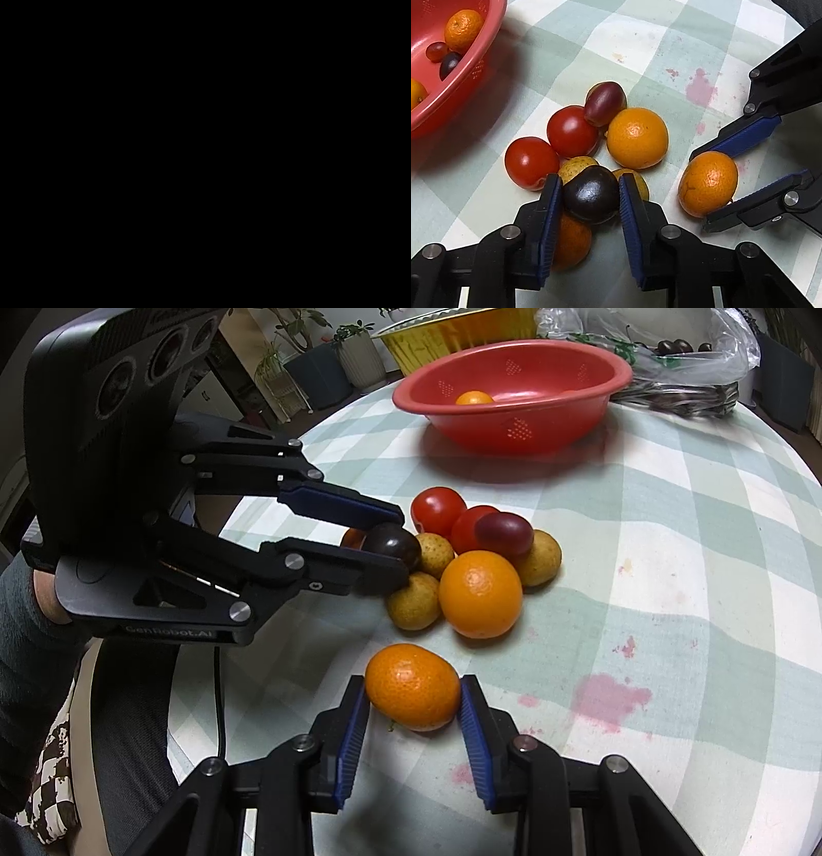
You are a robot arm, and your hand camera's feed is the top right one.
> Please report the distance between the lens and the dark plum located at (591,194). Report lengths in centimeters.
11 cm
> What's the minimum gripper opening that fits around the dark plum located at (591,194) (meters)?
0.03 m
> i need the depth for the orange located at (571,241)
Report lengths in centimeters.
12 cm
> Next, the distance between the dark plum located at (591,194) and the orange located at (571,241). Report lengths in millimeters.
28 mm
